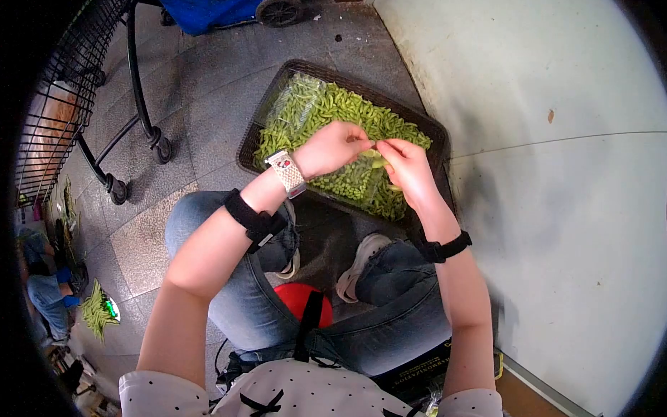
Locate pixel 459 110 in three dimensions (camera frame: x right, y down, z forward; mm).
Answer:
(417, -335, 600)

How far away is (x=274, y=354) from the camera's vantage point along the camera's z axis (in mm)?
362

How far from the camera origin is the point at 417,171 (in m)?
0.279

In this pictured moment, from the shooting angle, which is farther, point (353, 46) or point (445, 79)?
point (353, 46)

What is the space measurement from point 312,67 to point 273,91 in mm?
149

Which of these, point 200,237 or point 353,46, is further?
point 353,46

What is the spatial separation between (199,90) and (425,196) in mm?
882

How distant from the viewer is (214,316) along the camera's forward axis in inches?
12.43

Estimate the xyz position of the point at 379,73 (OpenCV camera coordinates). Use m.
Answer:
(0.171, -0.539, 0.741)

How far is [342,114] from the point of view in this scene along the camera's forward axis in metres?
0.669

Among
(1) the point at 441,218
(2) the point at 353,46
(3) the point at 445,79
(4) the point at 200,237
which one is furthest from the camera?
(2) the point at 353,46

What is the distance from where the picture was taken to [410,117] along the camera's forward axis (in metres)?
0.702

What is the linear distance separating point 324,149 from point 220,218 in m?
0.139

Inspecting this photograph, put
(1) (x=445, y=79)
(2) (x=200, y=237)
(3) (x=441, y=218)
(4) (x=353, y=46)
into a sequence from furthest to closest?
(4) (x=353, y=46) → (1) (x=445, y=79) → (3) (x=441, y=218) → (2) (x=200, y=237)

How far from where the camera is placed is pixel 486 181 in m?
0.598

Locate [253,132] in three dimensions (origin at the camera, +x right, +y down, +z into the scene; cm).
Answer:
(-24.4, -22.7, 60.7)

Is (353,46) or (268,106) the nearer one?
(268,106)

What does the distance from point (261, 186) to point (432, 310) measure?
34.1 centimetres

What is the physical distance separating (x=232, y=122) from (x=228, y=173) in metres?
0.184

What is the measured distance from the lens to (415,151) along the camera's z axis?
0.289 metres

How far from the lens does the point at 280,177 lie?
22.7cm

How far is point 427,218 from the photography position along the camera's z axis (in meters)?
0.282

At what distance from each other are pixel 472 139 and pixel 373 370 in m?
0.737
